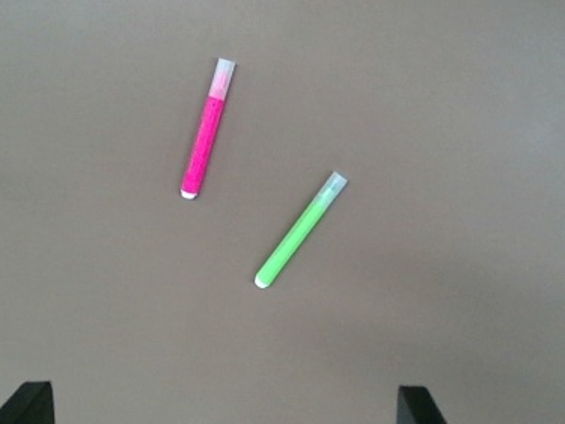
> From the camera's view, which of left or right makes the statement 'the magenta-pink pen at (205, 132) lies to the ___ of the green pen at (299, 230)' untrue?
Right
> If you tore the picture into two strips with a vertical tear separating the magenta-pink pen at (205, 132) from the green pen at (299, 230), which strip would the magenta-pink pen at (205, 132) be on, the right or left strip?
Left
